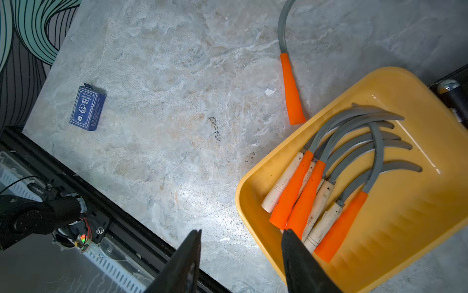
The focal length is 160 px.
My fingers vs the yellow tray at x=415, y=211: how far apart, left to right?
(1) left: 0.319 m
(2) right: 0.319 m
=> (2)
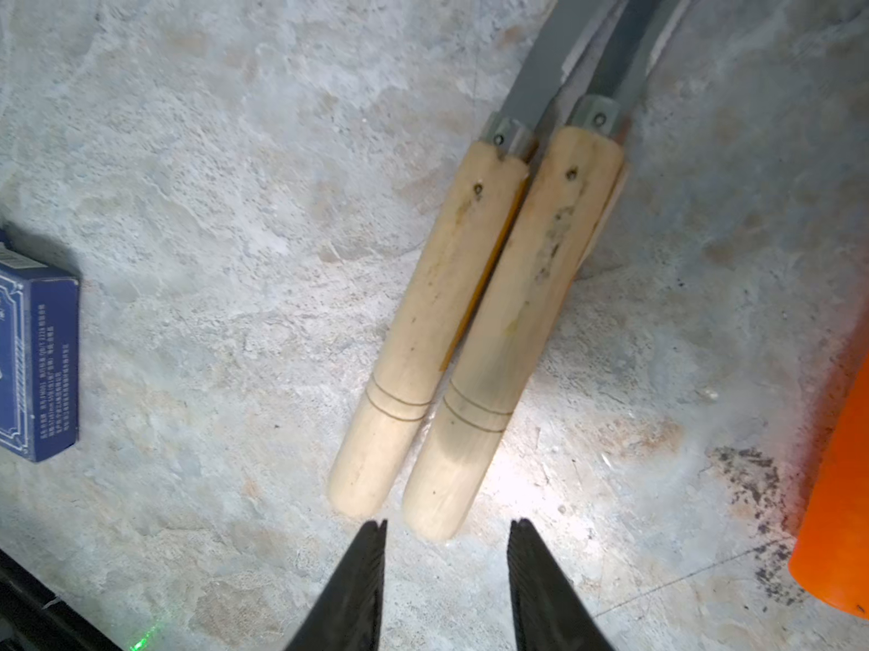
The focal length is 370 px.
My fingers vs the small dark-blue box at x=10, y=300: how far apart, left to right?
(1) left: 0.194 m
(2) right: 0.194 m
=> (1)
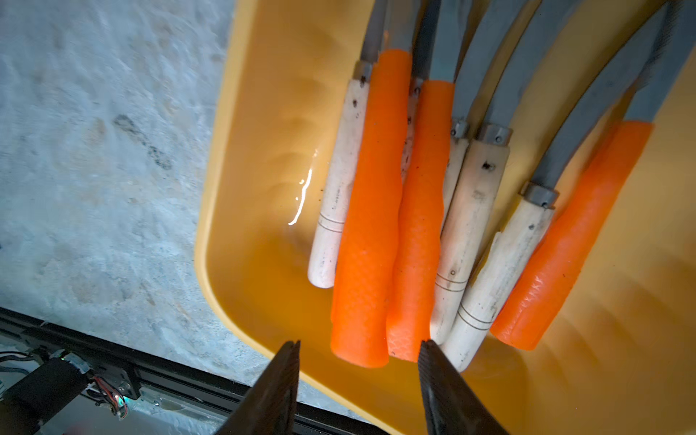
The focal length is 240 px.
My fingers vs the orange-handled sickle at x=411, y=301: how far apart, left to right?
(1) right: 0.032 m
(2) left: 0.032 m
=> (1)
